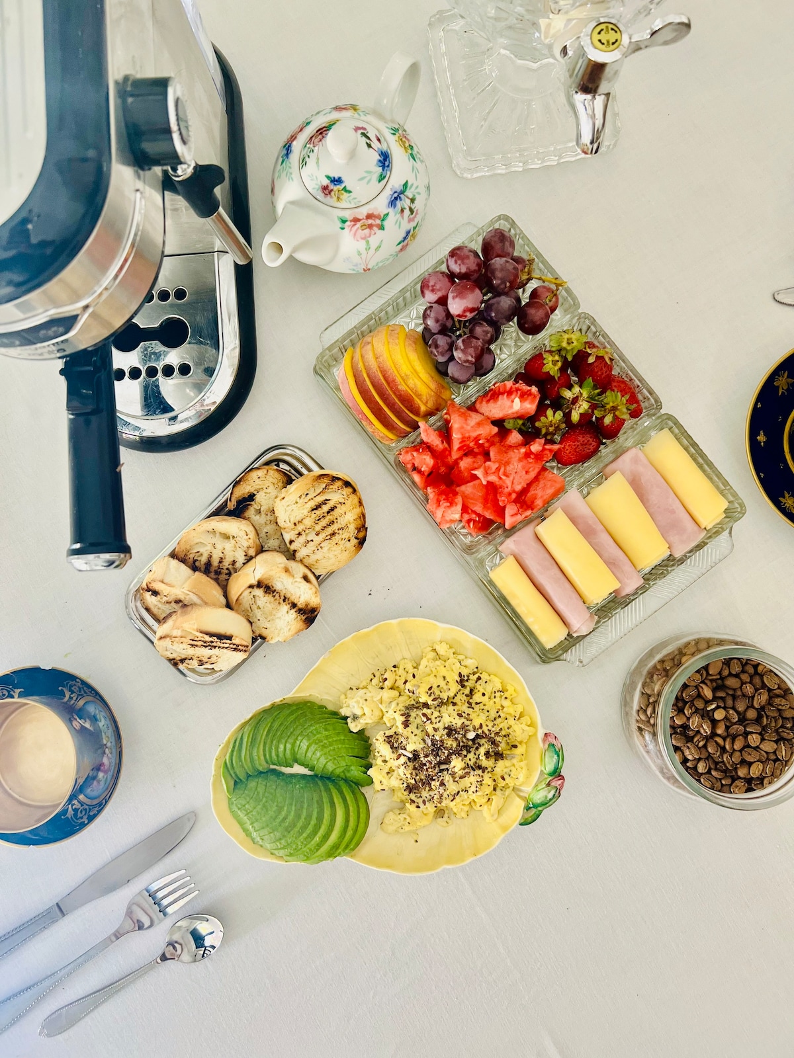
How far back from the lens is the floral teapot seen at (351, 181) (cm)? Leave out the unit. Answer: 56.3
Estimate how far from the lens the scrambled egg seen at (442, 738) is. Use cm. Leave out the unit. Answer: 62.1
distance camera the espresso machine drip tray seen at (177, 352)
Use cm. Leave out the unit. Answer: 60.7
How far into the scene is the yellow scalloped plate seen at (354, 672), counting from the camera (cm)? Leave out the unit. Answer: 63.7
